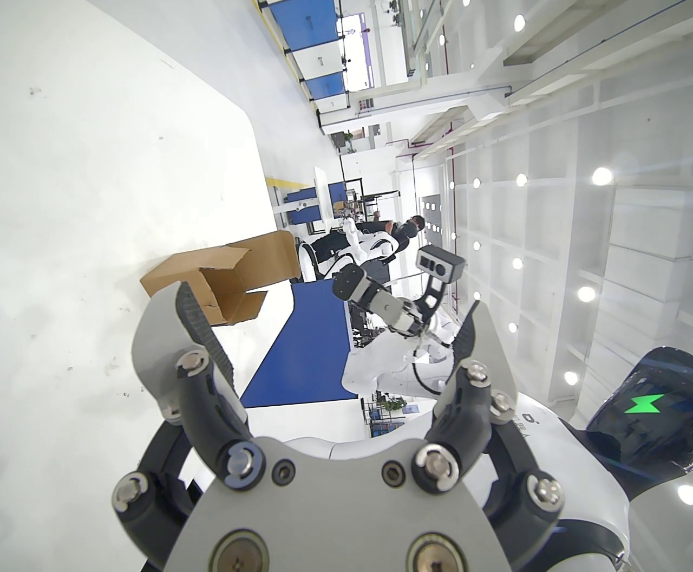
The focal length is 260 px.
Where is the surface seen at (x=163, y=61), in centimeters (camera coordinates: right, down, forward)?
(-27.8, -37.1, 38.3)

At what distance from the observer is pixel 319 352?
128.3cm

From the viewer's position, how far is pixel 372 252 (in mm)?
2646

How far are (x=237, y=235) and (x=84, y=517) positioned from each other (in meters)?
0.493

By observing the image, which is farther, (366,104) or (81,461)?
(366,104)

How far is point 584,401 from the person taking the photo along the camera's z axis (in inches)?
169.29

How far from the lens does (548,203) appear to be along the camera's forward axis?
4202mm

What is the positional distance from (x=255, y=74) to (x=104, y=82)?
11.435ft

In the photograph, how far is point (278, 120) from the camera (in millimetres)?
3461

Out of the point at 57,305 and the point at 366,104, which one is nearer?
the point at 57,305

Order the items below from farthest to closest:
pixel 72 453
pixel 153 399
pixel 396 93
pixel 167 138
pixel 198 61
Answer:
pixel 396 93, pixel 198 61, pixel 167 138, pixel 153 399, pixel 72 453

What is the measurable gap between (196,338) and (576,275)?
5.573 meters

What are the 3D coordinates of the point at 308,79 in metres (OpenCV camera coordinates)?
(-0.570, -4.223, 4.961)

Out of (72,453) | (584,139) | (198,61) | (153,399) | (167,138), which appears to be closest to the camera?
(72,453)

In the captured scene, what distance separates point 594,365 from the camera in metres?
4.044

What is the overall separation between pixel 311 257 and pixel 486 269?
4.960 m

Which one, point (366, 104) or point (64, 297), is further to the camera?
point (366, 104)

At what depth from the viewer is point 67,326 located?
217mm

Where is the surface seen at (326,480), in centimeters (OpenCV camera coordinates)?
(-0.2, 4.2, 5.7)

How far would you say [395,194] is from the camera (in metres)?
5.753

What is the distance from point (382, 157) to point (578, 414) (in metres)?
7.154

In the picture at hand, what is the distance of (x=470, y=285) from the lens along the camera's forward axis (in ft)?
22.519

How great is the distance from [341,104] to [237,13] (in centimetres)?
389.8
